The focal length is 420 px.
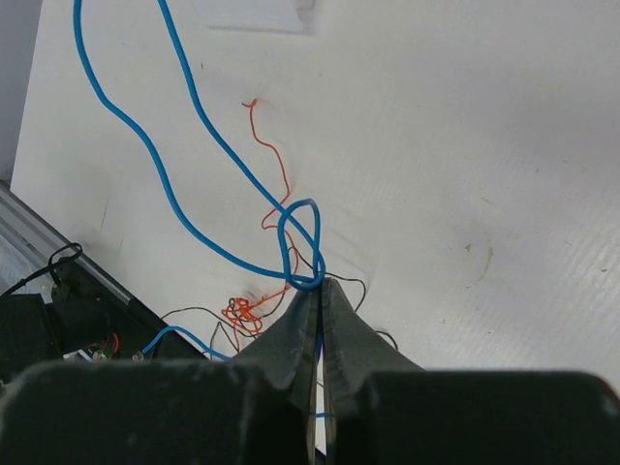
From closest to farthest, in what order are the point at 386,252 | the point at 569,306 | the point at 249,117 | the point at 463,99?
1. the point at 569,306
2. the point at 463,99
3. the point at 386,252
4. the point at 249,117

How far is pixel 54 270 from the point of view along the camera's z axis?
1.833 ft

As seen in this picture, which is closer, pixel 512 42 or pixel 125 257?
pixel 512 42

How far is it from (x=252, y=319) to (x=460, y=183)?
0.760ft

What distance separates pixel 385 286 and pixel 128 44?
0.383m

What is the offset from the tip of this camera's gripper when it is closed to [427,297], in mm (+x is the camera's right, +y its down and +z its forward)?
(88, 32, 173)

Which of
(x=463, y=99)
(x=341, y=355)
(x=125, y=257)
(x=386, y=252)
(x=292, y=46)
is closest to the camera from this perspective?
(x=341, y=355)

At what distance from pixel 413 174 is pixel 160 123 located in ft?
0.920

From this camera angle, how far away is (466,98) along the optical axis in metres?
0.297

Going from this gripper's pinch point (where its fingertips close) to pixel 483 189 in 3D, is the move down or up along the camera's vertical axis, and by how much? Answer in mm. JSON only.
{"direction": "up", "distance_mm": 50}

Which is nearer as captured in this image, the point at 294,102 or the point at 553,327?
the point at 553,327

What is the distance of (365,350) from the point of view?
82mm

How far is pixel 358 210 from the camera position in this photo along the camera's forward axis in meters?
0.346

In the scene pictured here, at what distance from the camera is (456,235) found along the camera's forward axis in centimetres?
30.8

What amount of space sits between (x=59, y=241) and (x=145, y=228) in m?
0.169

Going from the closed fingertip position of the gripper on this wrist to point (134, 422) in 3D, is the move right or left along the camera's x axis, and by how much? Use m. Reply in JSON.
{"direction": "left", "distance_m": 0.017}

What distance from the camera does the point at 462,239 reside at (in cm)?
30.6

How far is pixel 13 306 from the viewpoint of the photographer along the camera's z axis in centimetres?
43.0

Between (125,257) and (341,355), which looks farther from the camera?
(125,257)

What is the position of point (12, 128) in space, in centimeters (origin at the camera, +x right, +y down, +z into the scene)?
(-44.2, -15.5, 63.4)

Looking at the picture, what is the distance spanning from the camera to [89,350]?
0.517 m

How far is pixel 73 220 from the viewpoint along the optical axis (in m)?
0.542

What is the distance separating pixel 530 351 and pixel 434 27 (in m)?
0.244

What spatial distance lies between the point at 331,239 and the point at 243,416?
331 millimetres

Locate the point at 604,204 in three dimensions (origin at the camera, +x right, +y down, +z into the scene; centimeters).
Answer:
(19.0, -1.8, 26.0)

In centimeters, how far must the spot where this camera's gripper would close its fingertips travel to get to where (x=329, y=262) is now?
21.4

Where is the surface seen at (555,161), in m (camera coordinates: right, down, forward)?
(0.164, -0.048, 0.272)
